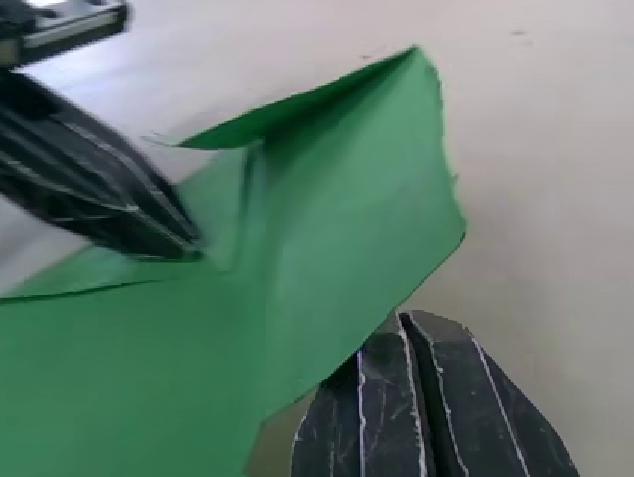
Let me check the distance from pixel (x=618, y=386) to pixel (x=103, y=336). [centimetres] 12 cm
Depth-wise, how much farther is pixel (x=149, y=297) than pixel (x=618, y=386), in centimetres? 5 cm
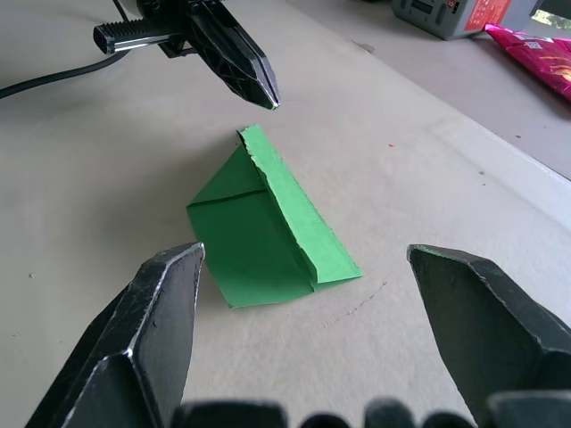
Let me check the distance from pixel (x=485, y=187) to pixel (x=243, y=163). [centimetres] 18 cm
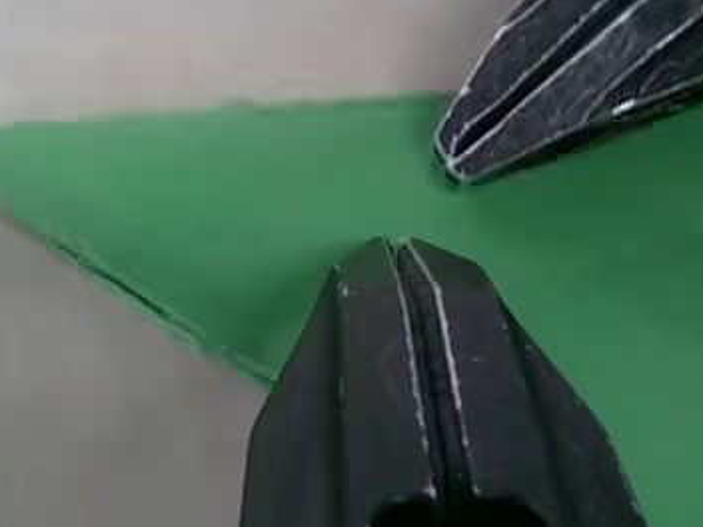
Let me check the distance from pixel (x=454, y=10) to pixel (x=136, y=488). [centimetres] 9 cm
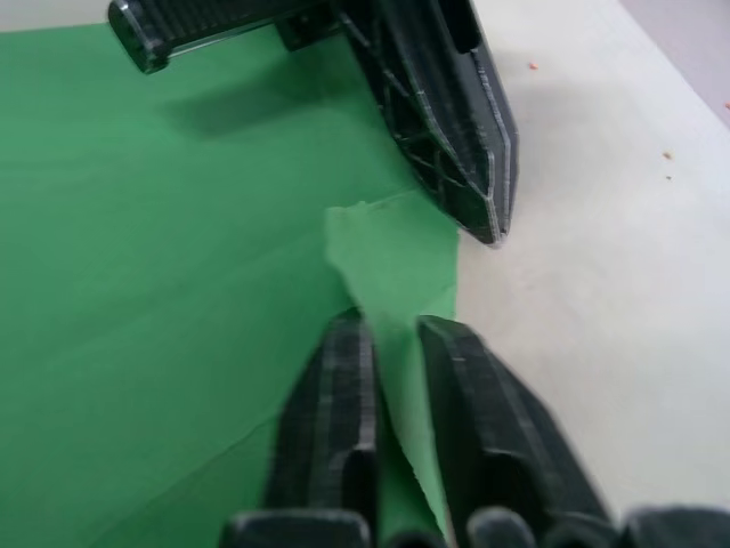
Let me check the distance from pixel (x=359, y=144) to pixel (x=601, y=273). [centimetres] 9 cm
